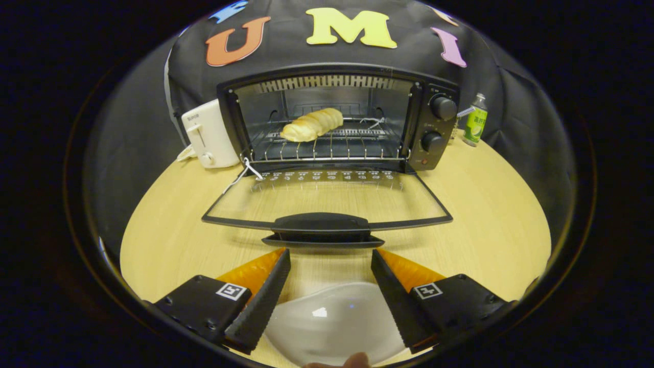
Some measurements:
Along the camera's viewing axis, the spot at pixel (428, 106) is 0.167 m out.
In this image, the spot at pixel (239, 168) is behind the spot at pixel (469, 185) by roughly 0.070 m.
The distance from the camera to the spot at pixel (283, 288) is 0.125 m.
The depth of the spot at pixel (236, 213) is 0.205 m.
